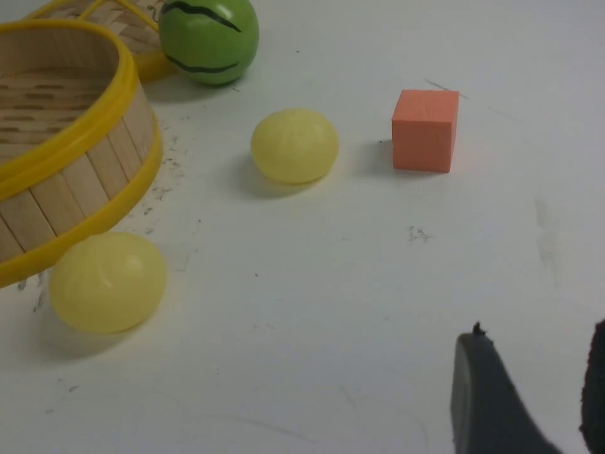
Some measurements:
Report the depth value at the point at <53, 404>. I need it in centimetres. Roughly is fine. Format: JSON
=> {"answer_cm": 26}
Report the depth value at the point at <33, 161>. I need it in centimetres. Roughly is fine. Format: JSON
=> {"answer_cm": 30}
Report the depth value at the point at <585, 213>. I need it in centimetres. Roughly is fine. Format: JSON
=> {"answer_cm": 30}
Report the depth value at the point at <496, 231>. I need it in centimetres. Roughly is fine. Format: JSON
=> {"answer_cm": 30}
